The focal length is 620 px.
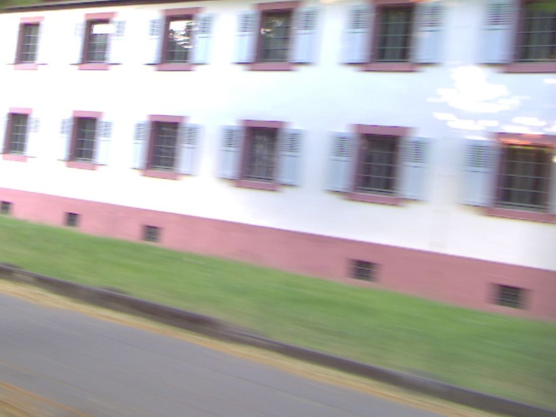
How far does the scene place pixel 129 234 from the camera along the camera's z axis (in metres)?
17.6

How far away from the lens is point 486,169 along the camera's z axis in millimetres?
13768

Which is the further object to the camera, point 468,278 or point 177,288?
point 468,278

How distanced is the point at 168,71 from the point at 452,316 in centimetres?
1095

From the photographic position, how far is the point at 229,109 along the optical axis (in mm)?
16458

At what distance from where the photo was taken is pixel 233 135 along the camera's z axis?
53.6 ft

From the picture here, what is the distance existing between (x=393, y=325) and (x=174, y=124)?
10765 millimetres

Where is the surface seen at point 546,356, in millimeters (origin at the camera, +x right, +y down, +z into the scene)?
(3029, 1626, 7487)

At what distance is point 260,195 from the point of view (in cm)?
1603

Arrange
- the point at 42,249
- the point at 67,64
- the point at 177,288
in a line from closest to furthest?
the point at 177,288 < the point at 42,249 < the point at 67,64

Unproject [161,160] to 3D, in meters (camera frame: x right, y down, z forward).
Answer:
(-3.39, -1.34, 17.67)

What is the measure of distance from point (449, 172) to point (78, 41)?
1191cm

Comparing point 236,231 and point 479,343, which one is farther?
point 236,231

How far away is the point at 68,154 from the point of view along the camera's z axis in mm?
18836

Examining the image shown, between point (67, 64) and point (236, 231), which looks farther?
point (67, 64)

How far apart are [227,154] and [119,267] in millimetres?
6816

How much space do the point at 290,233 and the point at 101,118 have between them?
712 centimetres

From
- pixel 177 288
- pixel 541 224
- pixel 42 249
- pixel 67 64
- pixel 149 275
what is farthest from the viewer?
pixel 67 64

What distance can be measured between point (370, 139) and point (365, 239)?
7.57 ft

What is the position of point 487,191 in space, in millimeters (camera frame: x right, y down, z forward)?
(4409, -355, 13740)

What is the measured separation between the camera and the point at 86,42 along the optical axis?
62.0 ft

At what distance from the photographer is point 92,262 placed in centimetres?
1013

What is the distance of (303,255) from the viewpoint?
605 inches
